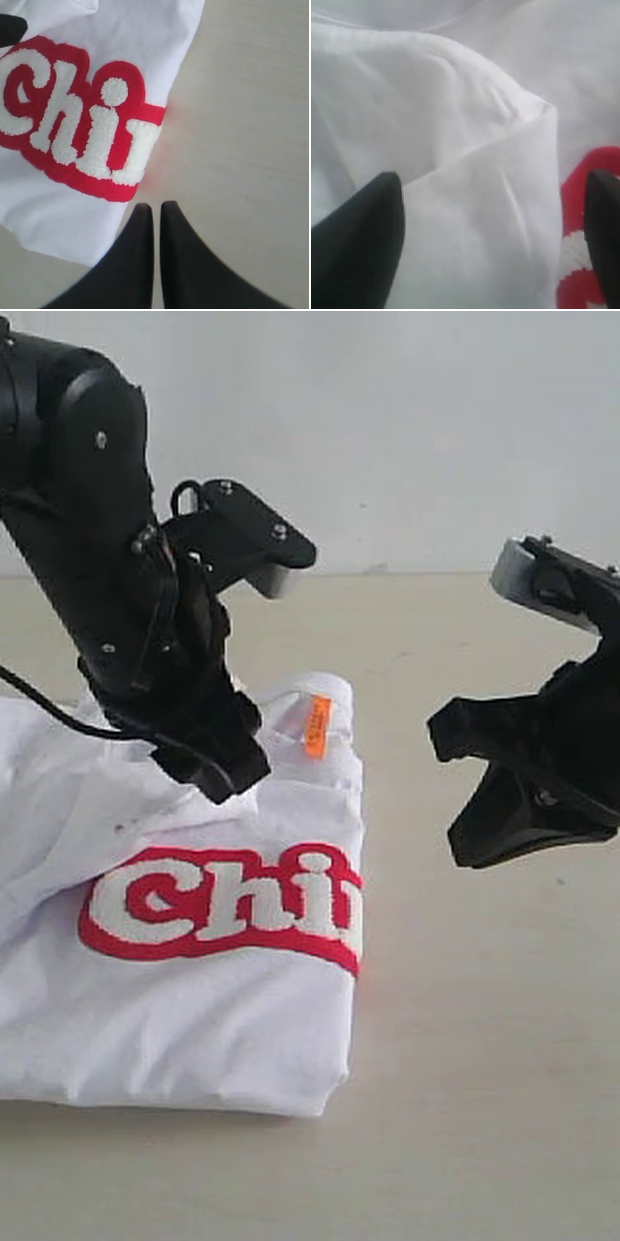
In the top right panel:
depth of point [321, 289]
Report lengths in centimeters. 7.5 cm
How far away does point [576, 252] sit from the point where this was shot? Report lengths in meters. 0.168 m
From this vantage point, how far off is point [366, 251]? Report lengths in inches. 3.9 in
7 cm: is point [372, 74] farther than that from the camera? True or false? True
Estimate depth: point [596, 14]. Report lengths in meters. 0.164 m
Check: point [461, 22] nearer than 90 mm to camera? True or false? False
